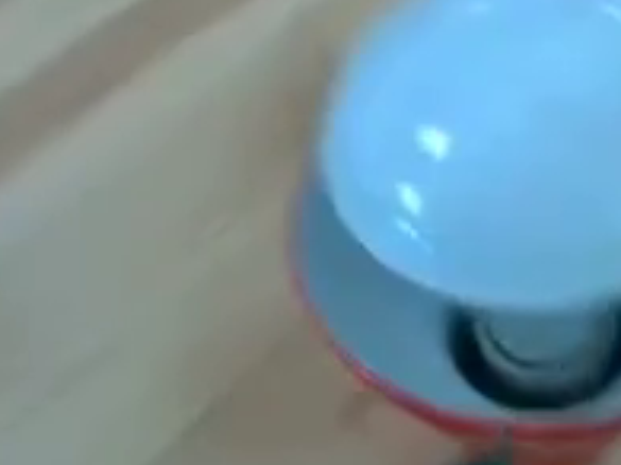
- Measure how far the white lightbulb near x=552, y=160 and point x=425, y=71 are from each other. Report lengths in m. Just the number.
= 0.036
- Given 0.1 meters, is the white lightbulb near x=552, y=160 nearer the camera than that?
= no
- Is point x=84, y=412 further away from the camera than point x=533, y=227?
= yes
